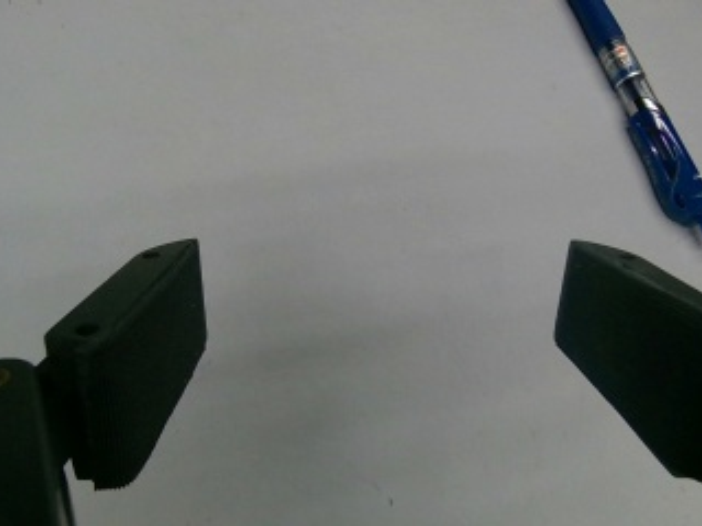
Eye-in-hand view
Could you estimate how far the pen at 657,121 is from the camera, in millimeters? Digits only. 188
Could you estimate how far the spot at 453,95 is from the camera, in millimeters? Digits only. 191
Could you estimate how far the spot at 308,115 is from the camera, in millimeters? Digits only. 179
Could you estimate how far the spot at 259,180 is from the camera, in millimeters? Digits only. 167
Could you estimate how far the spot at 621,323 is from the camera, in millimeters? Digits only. 89
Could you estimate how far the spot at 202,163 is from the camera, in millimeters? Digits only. 166
